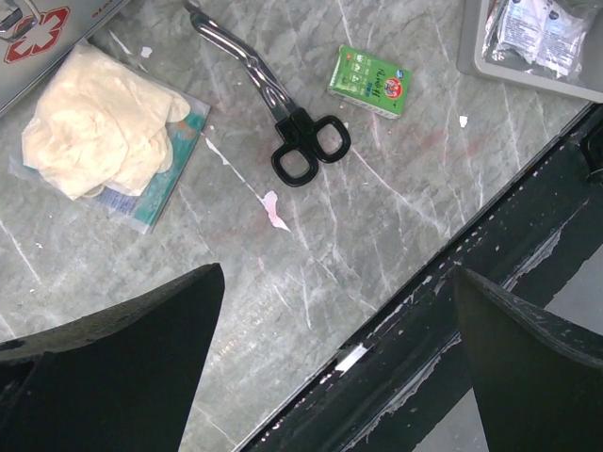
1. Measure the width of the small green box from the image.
approximately 3.6 centimetres
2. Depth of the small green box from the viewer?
approximately 29.3 centimetres
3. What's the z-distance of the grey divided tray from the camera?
approximately 35.4 centimetres
